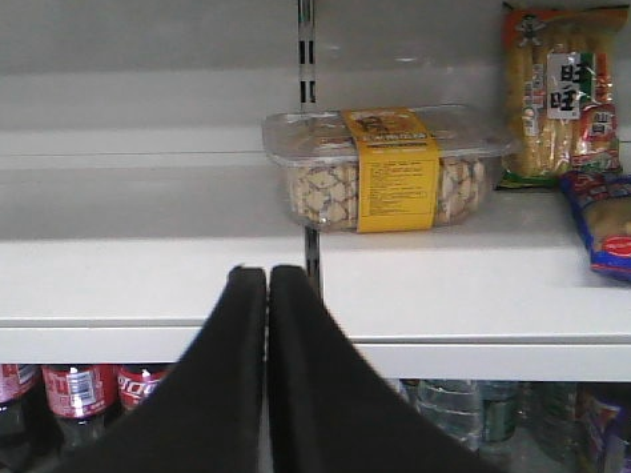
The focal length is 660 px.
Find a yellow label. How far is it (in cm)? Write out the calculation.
Position in the image: (397, 149)
Opposite edges: (359, 172), (438, 165)
Apparent size = sqrt((438 - 359)^2 + (172 - 165)^2) = 79 px
True size ≈ 7.1 cm
Depth = focal length * true size / apparent size = 660 * 7.1 / 79 = 59.3 cm
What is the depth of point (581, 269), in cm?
56.4
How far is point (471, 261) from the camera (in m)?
0.587
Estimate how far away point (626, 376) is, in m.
0.477
